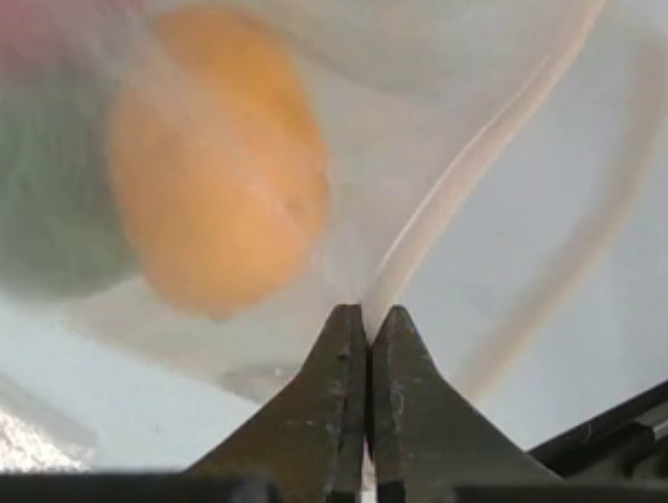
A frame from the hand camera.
Could you work out the distance between the spot at (x=413, y=400) and the spot at (x=664, y=45) in metres?
0.528
Could you work out the distance between the spot at (x=20, y=371) and the spot at (x=567, y=471) in metres?
0.352
Could you work out the distance between the spot at (x=653, y=188) and the spot at (x=534, y=362) in metres?
0.146
